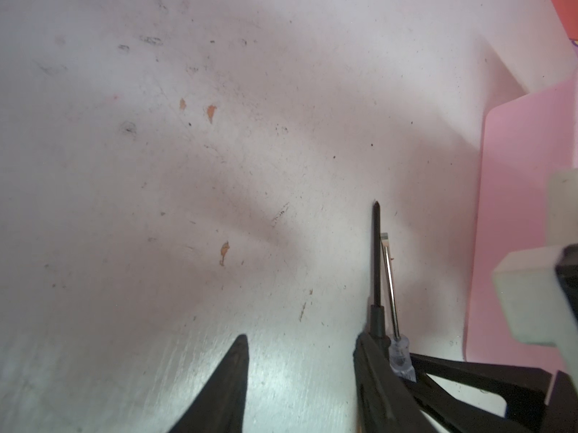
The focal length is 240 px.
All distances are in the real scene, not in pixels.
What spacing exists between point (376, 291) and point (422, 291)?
56 millimetres

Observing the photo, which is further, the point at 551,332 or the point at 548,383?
the point at 548,383

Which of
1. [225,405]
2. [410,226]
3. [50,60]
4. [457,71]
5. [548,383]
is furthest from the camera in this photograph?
[457,71]

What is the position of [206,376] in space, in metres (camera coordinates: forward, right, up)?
(0.116, -0.038, -0.070)

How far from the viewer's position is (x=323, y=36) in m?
0.15

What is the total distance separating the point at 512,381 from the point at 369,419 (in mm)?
109

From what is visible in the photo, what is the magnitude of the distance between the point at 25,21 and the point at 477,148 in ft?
1.07

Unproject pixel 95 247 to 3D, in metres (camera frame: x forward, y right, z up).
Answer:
(0.098, -0.075, -0.011)

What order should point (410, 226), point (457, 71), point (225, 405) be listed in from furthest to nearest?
point (457, 71) > point (410, 226) > point (225, 405)

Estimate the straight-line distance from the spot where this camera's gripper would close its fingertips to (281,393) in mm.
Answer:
57

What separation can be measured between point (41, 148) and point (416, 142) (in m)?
0.22

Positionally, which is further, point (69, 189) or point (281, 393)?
point (281, 393)

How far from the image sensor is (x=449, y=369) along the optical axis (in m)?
0.15

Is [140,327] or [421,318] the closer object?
[140,327]

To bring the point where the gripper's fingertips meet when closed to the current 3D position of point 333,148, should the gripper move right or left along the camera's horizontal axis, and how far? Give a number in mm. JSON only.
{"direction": "right", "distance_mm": 25}

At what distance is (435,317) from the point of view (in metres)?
0.20

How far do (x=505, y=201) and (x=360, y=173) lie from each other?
157 millimetres

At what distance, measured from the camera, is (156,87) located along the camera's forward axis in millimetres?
109

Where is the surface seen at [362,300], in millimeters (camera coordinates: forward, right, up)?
(162, 49, -53)

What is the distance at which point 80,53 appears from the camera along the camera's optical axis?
0.10m

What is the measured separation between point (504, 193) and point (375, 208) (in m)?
0.15

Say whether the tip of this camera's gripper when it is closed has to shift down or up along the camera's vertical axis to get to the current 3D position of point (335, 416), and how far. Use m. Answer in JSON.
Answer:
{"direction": "down", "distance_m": 0.065}

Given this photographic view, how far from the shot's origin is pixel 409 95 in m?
0.19

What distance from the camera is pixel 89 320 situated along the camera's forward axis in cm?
9.7

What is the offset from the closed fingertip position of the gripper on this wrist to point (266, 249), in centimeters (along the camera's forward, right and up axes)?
(3.6, -1.6, 3.3)

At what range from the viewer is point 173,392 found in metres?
0.11

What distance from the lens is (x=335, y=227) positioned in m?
0.15
